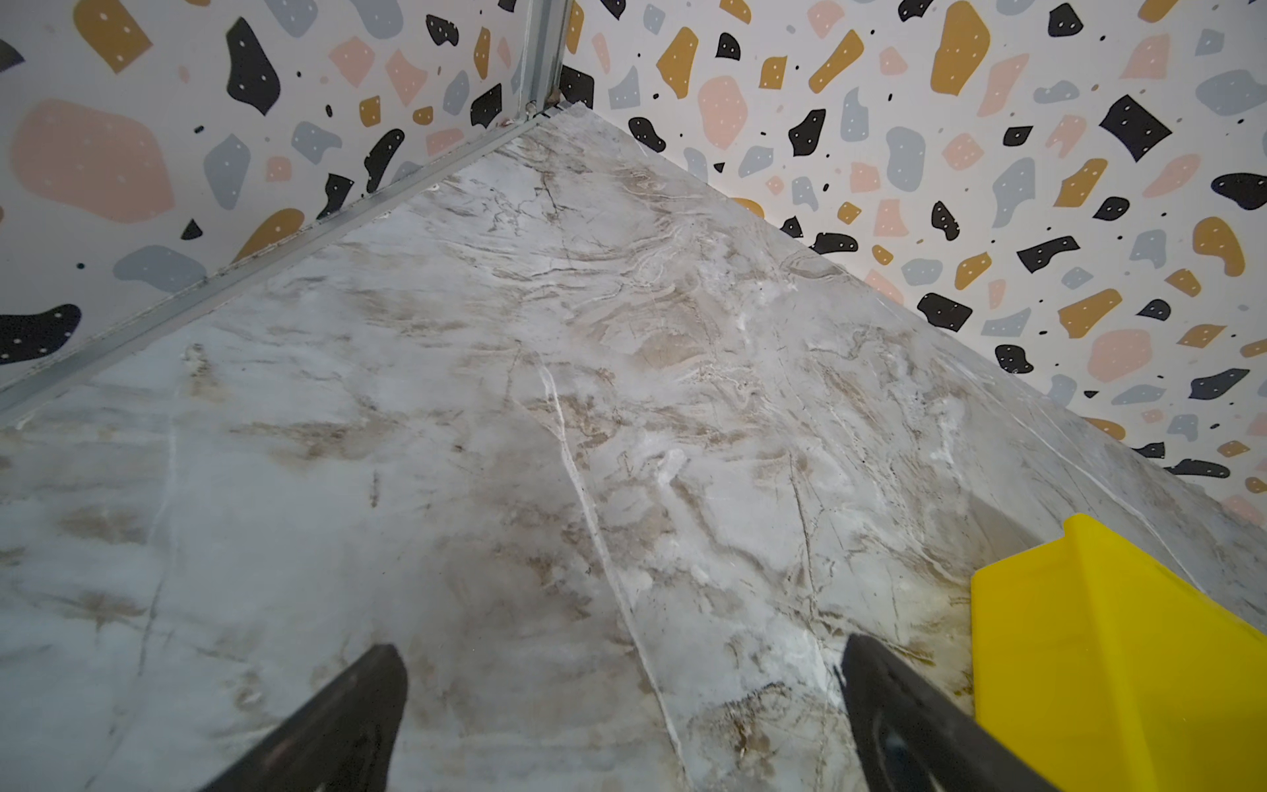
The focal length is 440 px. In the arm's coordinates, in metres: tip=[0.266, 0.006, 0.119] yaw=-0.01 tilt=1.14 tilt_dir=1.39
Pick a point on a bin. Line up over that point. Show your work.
Bin: at (1110, 653)
Going straight down, the gripper lands at: (534, 707)
Error right in the image ~ 0.242 m
Error up in the image ~ 0.019 m
Image right, in the arm's axes = (cos(yaw), sin(yaw)) = (cos(-0.01), sin(-0.01)) = (1.000, -0.010)
Image up, in the arm's axes = (-sin(yaw), cos(yaw)) = (0.010, 1.000)
Move = error right * image right + error up * image up = 0.242 * (1.000, -0.010) + 0.019 * (0.010, 1.000) = (0.242, 0.017) m
New position = tip + move = (0.266, 0.006) + (0.242, 0.017) = (0.508, 0.023) m
Distance to move = sqrt(0.242**2 + 0.017**2) = 0.243 m
Lined up before moving (within 0.02 m)? 0.243 >= 0.02, so no
